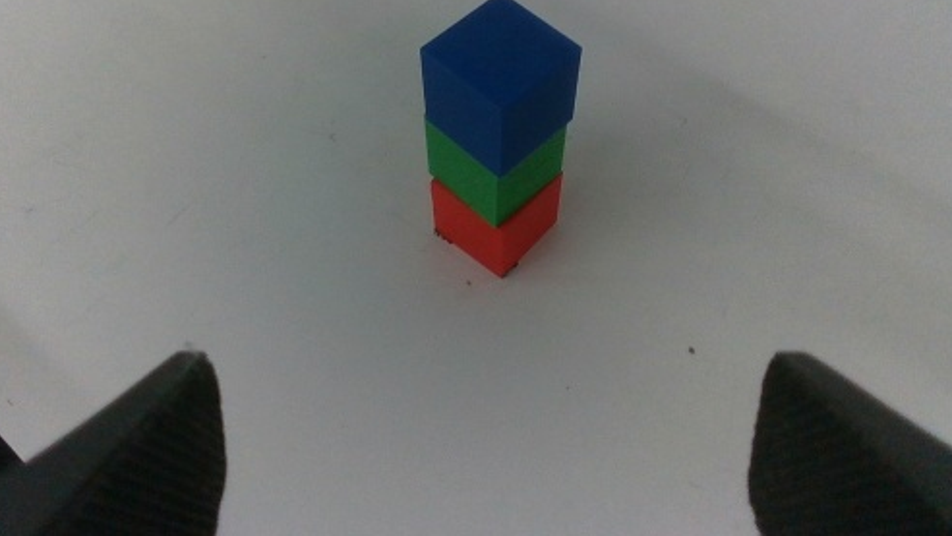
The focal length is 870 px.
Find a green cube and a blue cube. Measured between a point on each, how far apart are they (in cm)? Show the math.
Green cube: pixel (494, 196), depth: about 40.7 cm
Blue cube: pixel (500, 62), depth: about 36.4 cm
Difference in the image plane: about 5.6 cm
Depth difference = 40.7 - 36.4 = 4.3 cm
Straight-line distance = sqrt(difference in the image plane^2 + depth difference^2) = sqrt(5.6^2 + 4.3^2) = 7.1 cm
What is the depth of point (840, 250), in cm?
47.6
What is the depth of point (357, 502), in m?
0.410
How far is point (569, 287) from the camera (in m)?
0.467
